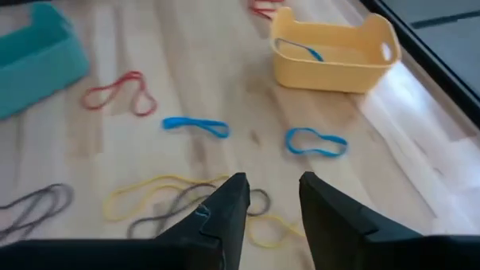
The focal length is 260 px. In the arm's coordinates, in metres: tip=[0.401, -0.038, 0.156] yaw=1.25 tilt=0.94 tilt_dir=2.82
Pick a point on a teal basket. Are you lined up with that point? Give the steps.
Teal basket: pixel (43, 58)
Going straight down, the gripper lands at: (264, 253)
Gap right in the picture ≈ -0.253 m
Gap up in the picture ≈ 0.193 m
Picture right, in the arm's axes = (cos(yaw), sin(yaw)) = (cos(1.25), sin(1.25)) = (0.315, 0.949)
Picture up, in the arm's axes = (-sin(yaw), cos(yaw)) = (-0.949, 0.315)
Move = gap right × picture right + gap up × picture up = -0.253 × (0.315, 0.949) + 0.193 × (-0.949, 0.315) = (-0.263, -0.179) m
Target = tip + move = (0.401, -0.038) + (-0.263, -0.179) = (0.138, -0.217) m
Distance to move = √((-0.263)² + (-0.179)²) = 0.318 m
Lined up (within 0.02 m)? 0.318 ≥ 0.02, so no
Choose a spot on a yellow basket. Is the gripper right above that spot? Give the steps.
Yellow basket: pixel (359, 50)
Going straight down, the gripper lands at: (264, 253)
Gap right in the picture ≈ 0.144 m
Gap up in the picture ≈ 0.274 m
Picture right, in the arm's axes = (cos(yaw), sin(yaw)) = (cos(1.25), sin(1.25)) = (0.315, 0.949)
Picture up, in the arm's axes = (-sin(yaw), cos(yaw)) = (-0.949, 0.315)
Move = gap right × picture right + gap up × picture up = 0.144 × (0.315, 0.949) + 0.274 × (-0.949, 0.315) = (-0.215, 0.223) m
Target = tip + move = (0.401, -0.038) + (-0.215, 0.223) = (0.186, 0.185) m
Distance to move = √((-0.215)² + 0.223²) = 0.310 m
Lined up (within 0.02 m)? 0.310 ≥ 0.02, so no
